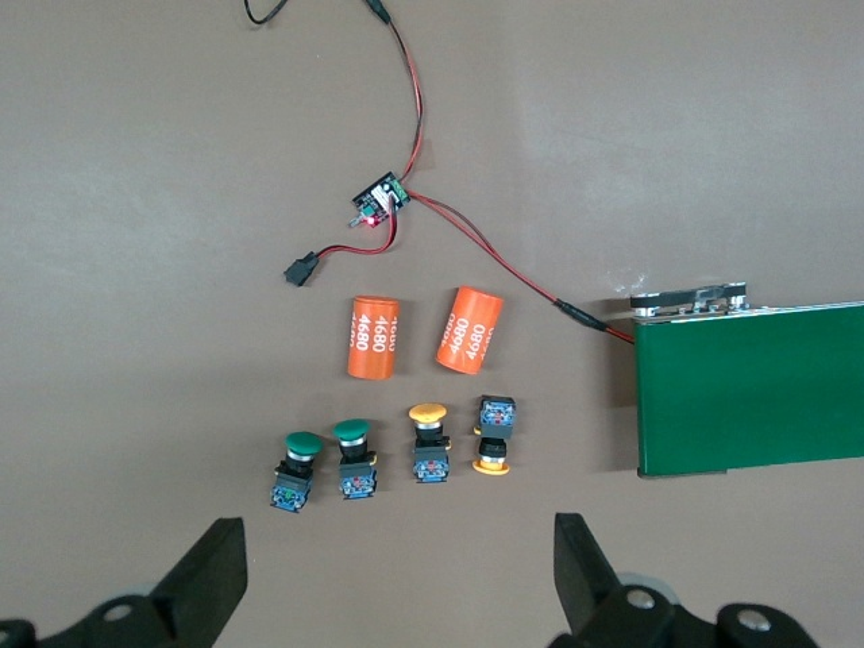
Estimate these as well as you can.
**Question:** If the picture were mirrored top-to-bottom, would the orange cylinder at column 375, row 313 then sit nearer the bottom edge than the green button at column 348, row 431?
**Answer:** yes

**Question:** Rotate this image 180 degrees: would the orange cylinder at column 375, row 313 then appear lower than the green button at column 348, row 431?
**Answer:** yes

